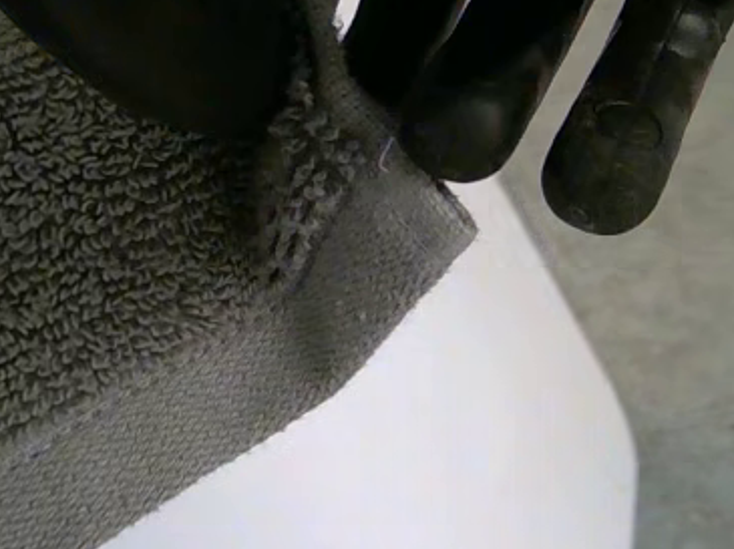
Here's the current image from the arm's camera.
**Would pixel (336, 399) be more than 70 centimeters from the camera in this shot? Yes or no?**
no

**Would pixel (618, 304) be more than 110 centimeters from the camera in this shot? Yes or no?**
no

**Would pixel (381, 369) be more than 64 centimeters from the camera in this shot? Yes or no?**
no

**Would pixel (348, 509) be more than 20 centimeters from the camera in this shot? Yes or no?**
yes

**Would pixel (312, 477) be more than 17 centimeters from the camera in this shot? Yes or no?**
yes

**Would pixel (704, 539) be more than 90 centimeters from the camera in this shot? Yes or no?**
no

